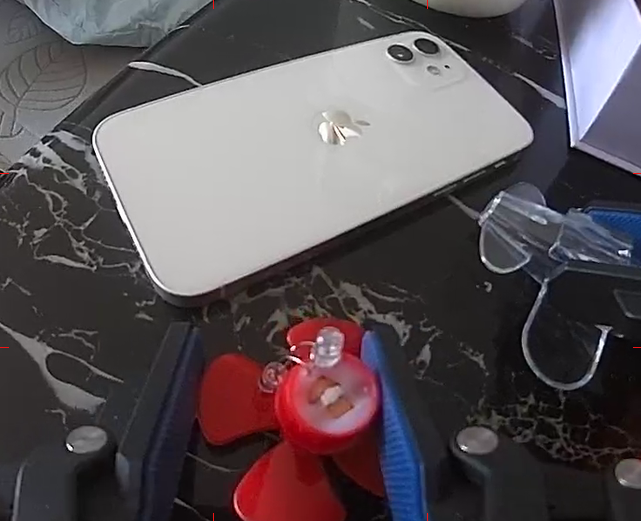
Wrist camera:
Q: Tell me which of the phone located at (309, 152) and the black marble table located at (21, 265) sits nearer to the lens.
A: the black marble table
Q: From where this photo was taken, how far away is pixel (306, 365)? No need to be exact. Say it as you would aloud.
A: one hundred four millimetres
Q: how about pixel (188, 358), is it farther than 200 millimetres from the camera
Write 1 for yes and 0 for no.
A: 0
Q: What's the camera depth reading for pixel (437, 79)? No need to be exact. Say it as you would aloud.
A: one hundred ninety-two millimetres
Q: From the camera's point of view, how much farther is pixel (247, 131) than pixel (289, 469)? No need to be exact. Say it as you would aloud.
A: forty-eight millimetres
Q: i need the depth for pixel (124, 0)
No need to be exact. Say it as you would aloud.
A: five hundred fifty-three millimetres
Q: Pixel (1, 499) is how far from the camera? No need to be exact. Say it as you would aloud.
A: sixty-six millimetres
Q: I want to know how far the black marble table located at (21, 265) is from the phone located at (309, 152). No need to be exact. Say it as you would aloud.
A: ninety-three millimetres
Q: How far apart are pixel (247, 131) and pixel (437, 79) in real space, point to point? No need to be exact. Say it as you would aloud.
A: seventy-eight millimetres
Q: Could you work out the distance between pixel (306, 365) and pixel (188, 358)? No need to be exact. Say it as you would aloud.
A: twenty-five millimetres
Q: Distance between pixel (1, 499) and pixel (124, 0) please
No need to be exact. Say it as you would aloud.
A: six hundred twenty-four millimetres
